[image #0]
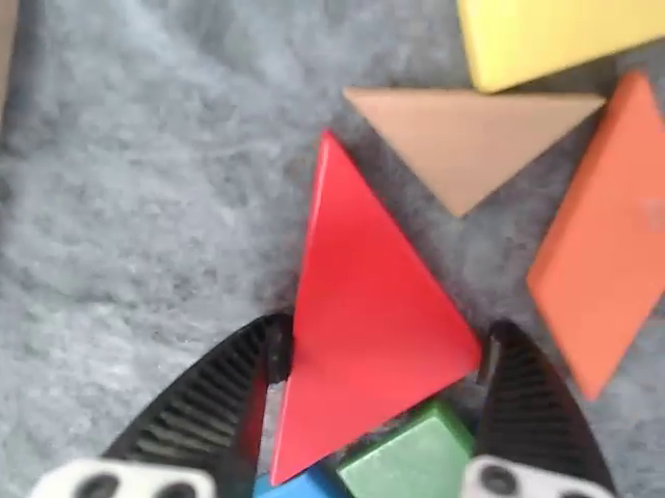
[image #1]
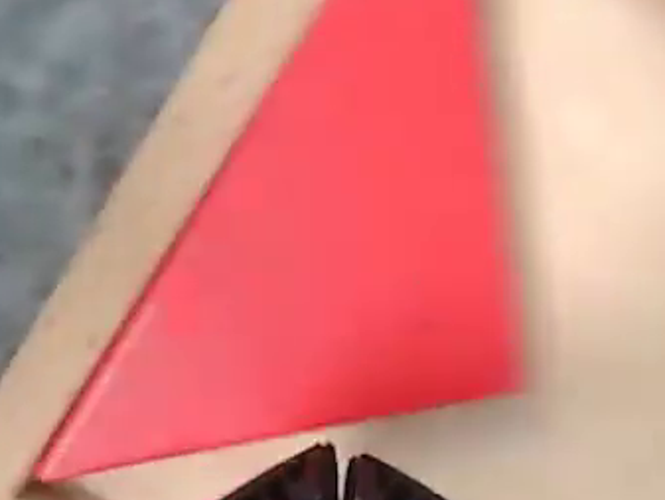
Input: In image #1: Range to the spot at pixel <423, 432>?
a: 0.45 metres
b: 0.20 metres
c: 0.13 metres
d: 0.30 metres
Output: c
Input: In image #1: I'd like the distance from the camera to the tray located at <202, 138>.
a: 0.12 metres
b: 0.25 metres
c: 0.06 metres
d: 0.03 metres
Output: a
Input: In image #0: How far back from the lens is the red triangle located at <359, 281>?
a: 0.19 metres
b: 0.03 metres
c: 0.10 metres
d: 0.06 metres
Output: c
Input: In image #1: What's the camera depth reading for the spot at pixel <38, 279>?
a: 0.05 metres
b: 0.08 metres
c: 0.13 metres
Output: c
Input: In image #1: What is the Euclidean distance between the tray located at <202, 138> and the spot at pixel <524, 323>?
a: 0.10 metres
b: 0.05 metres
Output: b
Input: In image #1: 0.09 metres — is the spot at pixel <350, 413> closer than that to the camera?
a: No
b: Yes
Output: a
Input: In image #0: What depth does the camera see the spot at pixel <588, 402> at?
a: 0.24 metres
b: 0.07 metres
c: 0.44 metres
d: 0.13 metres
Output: d
